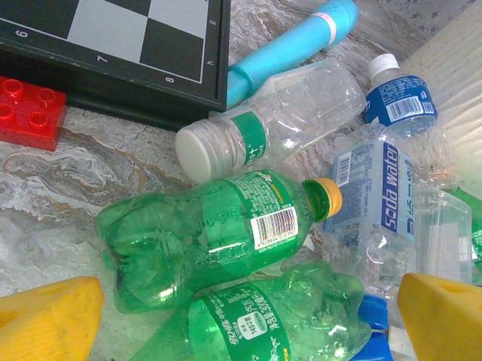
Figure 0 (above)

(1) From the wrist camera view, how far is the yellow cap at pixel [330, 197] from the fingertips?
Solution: 13.3 cm
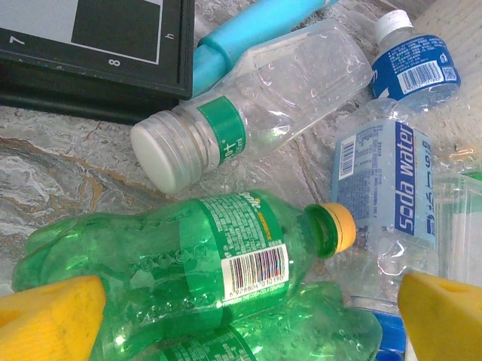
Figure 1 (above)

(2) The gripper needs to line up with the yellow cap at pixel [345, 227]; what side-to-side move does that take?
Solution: right: 5.3 cm
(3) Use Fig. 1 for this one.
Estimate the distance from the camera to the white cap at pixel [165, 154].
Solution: 13.6 cm
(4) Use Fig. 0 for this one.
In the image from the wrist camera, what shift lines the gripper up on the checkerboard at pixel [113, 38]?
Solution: left: 8.3 cm, then up: 7.4 cm
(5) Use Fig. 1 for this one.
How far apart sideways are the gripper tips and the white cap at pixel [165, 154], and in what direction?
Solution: left: 3.8 cm
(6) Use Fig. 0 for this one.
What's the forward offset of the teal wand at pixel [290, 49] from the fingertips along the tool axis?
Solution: 22.6 cm
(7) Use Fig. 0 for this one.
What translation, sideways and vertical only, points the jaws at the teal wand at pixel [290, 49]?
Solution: right: 3.8 cm, then up: 6.5 cm
